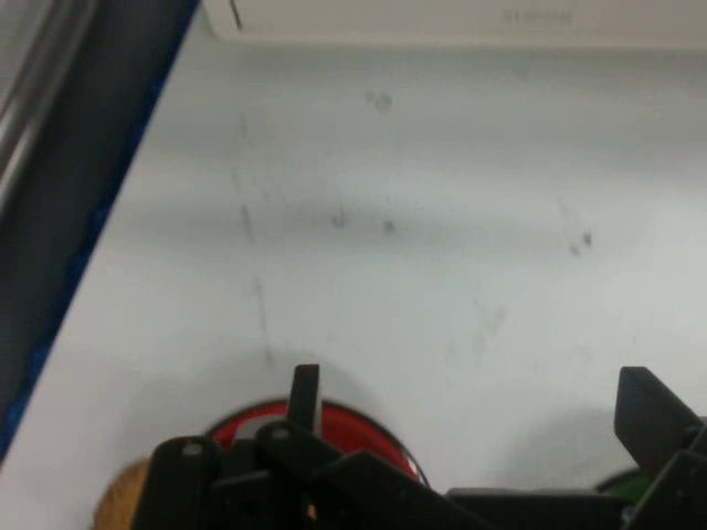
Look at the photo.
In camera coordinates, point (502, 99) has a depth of 44.1 centimetres.
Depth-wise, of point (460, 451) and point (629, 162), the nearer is point (460, 451).
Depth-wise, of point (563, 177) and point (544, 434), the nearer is point (544, 434).
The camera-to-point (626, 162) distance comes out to 41.4 centimetres.
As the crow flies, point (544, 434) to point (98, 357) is 25.3 centimetres.
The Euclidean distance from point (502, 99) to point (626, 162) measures 8.8 centimetres.
